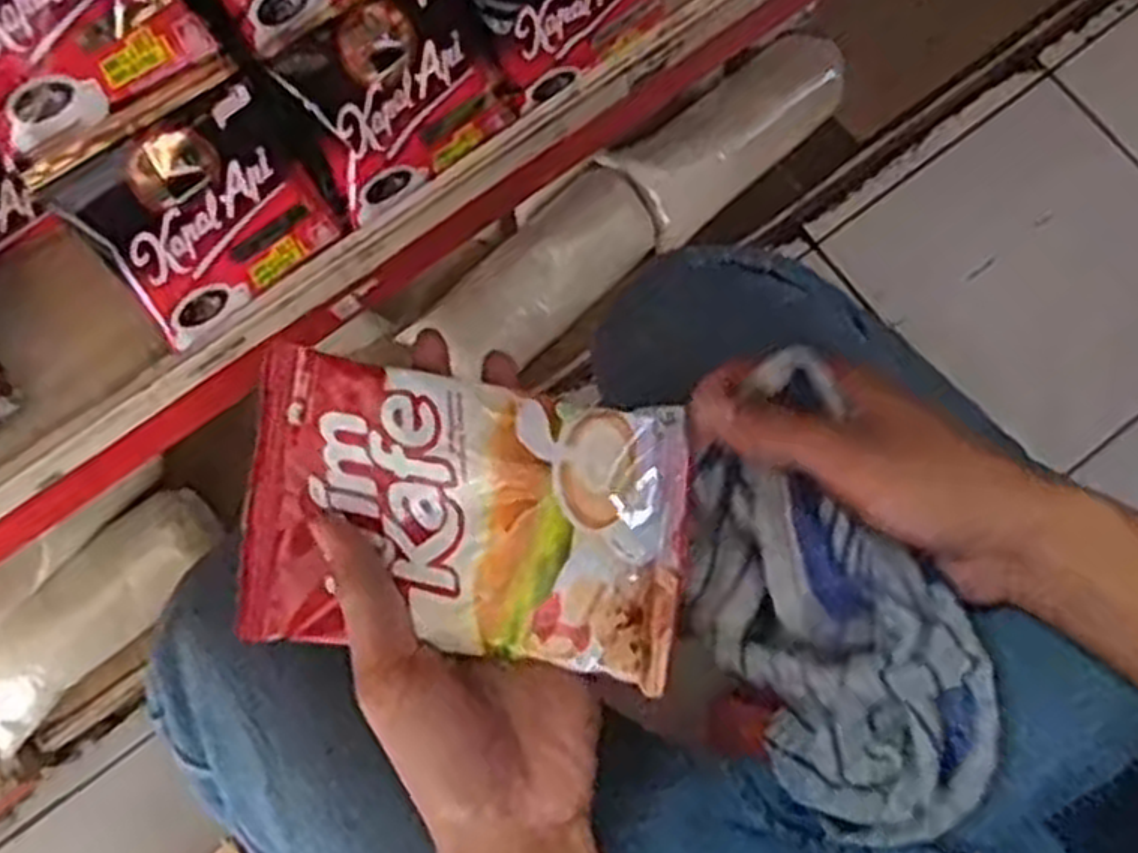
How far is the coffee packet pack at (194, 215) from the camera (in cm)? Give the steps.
Endpoints: (110, 268), (283, 130)
Physical size ≈ 9.2 cm
Size in pixels = √((283 - 110)² + (268 - 130)²) = 221 px
Focal length ≈ 1090 px
Depth = focal length × physical size / size in pixels = 1090 × 9.2 / 221 = 45.4 cm
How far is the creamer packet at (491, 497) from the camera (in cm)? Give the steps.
Endpoints: (247, 491), (686, 551)
Physical size ≈ 16.0 cm
Size in pixels = √((686 - 247)² + (551 - 491)²) = 443 px
Depth = focal length × physical size / size in pixels = 1090 × 16.0 / 443 = 39.4 cm
